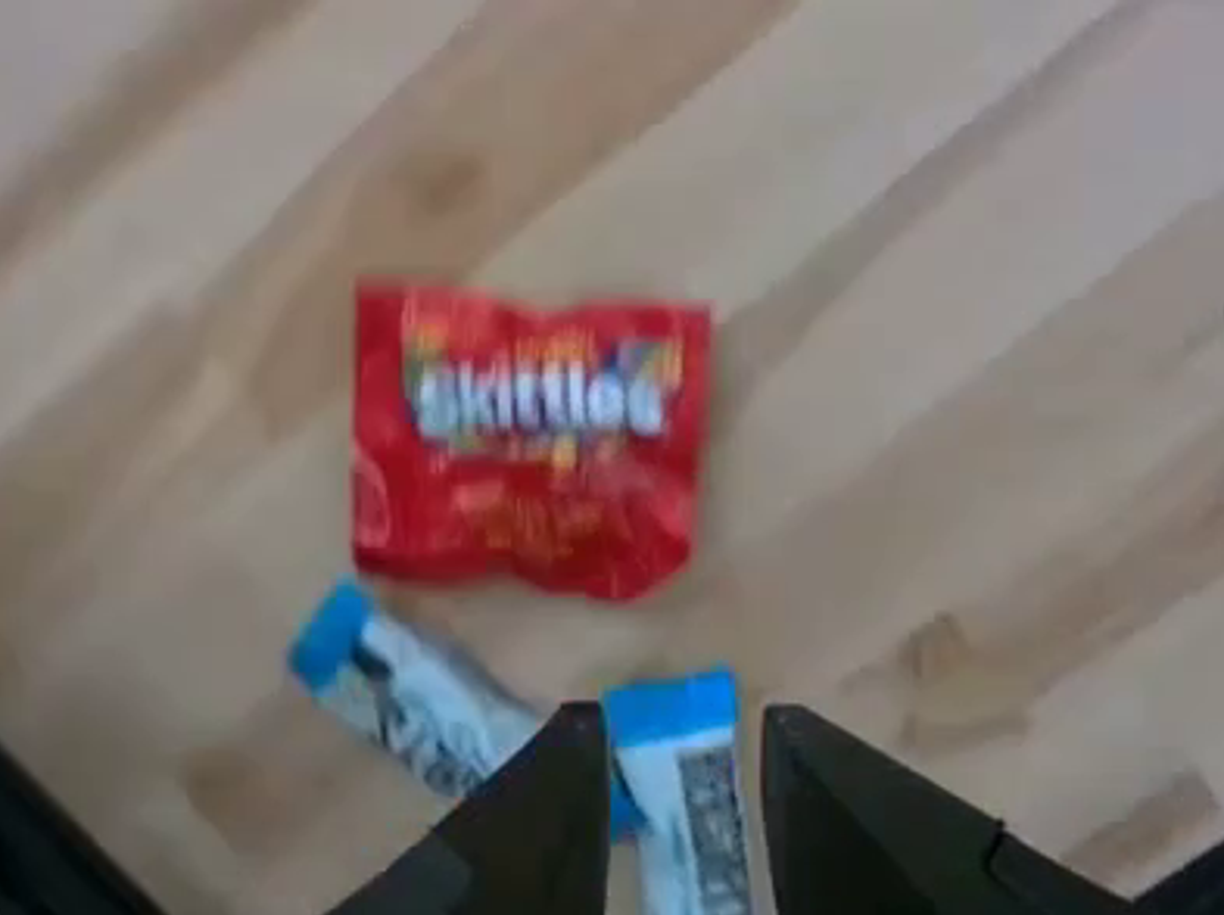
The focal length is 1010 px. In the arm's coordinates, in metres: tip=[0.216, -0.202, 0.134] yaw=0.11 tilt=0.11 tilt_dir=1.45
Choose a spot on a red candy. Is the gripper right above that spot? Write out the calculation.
Red candy: at (521, 437)
Going straight down, the gripper lands at: (626, 520)
Offset right in the image ≈ -0.024 m
Offset up in the image ≈ 0.020 m
Image right, in the arm's axes = (cos(yaw), sin(yaw)) = (cos(0.11), sin(0.11)) = (0.994, 0.110)
Image up, in the arm's axes = (-sin(yaw), cos(yaw)) = (-0.110, 0.994)
Move = offset right × image right + offset up × image up = -0.024 × (0.994, 0.110) + 0.020 × (-0.110, 0.994) = (-0.026, 0.017) m
Goal = tip + move = (0.216, -0.202) + (-0.026, 0.017) = (0.190, -0.185) m
Length of the move = √((-0.026)² + 0.017²) = 0.031 m
Lined up (within 0.02 m)? 0.031 ≥ 0.02, so no
